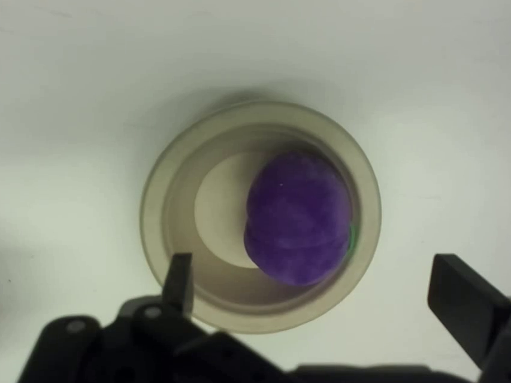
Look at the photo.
> Is the purple plush toy narrower than a width of 130 millimeters?
[1] No [2] Yes
2
> Which horizontal direction in the frame leads the bowl at (219,215) to the purple plush toy?
[1] left [2] right
2
